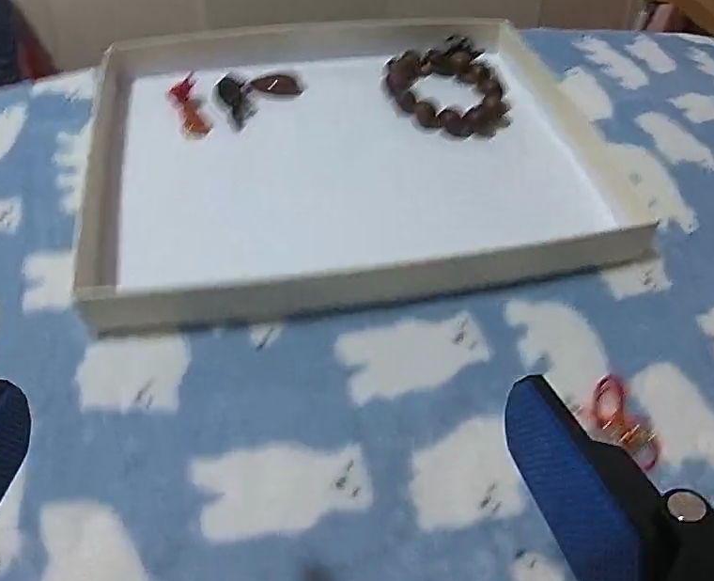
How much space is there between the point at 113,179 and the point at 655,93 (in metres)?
0.46

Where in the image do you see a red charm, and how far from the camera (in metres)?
[192,108], 0.381 metres

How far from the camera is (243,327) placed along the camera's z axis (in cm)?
29.0

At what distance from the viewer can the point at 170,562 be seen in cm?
21.6

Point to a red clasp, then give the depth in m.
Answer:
[622,423], 0.269 m

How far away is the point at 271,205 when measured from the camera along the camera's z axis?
0.34 metres

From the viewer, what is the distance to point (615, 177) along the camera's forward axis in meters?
0.35

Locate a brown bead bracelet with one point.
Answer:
(445,91)

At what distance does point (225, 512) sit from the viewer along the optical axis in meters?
0.23

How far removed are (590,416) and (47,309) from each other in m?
0.29

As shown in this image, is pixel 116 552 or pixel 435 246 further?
pixel 435 246

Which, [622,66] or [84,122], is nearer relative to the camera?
[84,122]

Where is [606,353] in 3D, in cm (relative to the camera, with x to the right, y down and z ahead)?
(13.8, 3.7, 29.9)

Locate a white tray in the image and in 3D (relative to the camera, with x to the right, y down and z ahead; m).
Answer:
(364,282), at (0.003, -0.004, 0.284)

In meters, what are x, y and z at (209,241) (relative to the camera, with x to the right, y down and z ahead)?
(-0.083, -0.028, 0.320)

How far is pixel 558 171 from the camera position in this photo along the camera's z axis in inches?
15.08

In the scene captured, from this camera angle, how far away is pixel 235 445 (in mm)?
252

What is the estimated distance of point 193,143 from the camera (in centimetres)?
36.8

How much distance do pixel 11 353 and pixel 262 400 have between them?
134 millimetres

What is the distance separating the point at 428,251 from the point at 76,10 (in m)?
0.99

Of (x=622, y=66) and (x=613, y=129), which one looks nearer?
(x=613, y=129)

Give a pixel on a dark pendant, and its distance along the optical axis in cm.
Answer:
(261, 84), 40.3 cm
